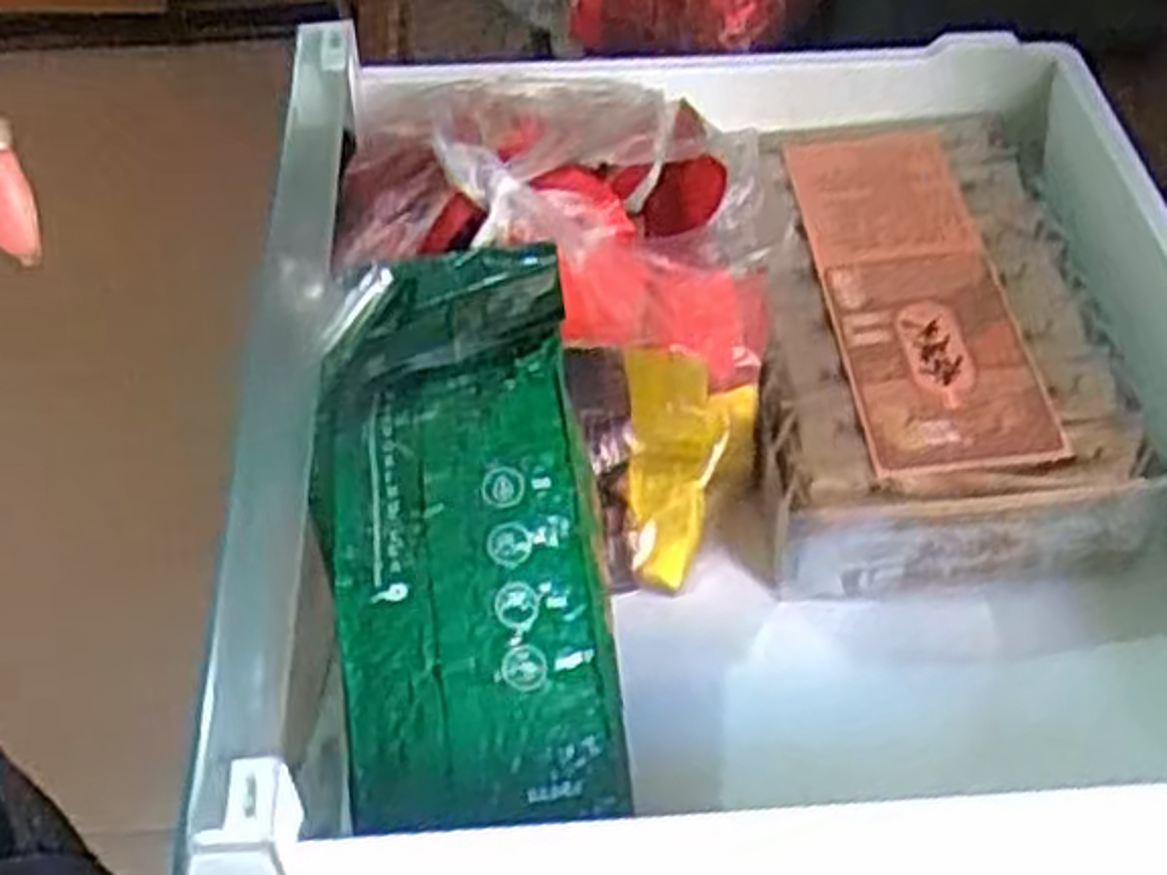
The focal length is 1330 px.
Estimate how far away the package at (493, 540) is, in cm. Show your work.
Opposite edges: (424, 257), (494, 826)
True size ≈ 18.9 cm
Size in the image = √((494 - 424)² + (826 - 257)²) = 573 px
Distance = focal length × true size / size in the image = 1330 × 18.9 / 573 = 43.9 cm
